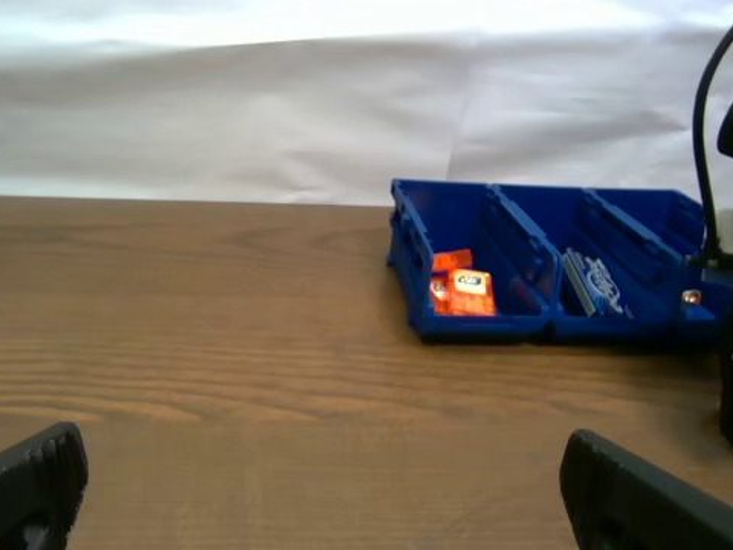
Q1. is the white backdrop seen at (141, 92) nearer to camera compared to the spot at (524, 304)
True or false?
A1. False

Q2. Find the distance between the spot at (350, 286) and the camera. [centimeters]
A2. ~47.1 centimeters

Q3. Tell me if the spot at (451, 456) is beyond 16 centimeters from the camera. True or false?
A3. True

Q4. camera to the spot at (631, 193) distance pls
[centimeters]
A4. ~53.3 centimeters

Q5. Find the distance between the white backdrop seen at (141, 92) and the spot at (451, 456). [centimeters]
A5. ~48.1 centimeters

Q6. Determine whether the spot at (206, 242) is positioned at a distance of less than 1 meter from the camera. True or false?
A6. True

